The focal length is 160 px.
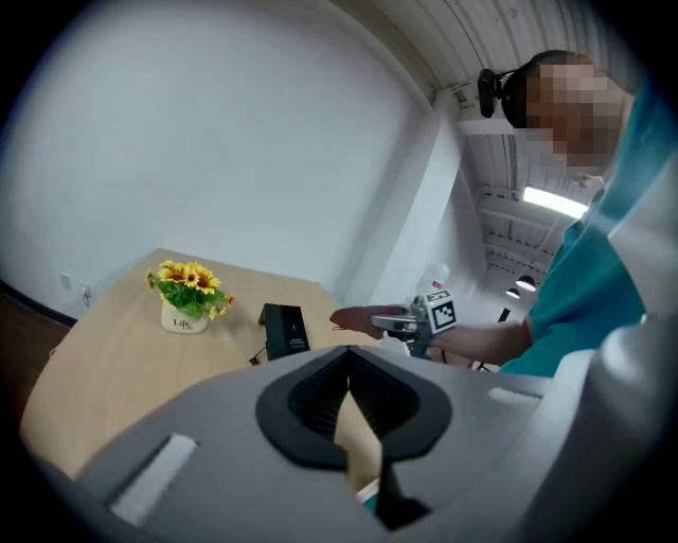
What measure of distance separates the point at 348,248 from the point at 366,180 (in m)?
0.505

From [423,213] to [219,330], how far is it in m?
1.381

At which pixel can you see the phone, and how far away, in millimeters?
[284,328], 413 millimeters

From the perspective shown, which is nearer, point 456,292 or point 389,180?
point 389,180

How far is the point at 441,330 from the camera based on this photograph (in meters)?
0.298

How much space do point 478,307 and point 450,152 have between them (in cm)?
446.6

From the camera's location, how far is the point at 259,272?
0.872 meters

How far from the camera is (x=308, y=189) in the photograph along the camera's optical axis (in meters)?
0.864

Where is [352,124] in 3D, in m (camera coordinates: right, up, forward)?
(0.067, 0.940, 0.813)

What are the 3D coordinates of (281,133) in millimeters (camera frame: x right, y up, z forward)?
(-319, 729, 660)

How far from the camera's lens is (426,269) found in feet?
5.282

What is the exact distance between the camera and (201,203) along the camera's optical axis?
0.604m

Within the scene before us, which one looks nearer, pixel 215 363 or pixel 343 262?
pixel 215 363

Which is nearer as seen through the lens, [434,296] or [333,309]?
[434,296]

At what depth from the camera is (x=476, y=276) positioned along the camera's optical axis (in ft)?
11.912

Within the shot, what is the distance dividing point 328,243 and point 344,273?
0.289 meters

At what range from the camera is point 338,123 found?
0.772 metres

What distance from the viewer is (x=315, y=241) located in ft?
3.331
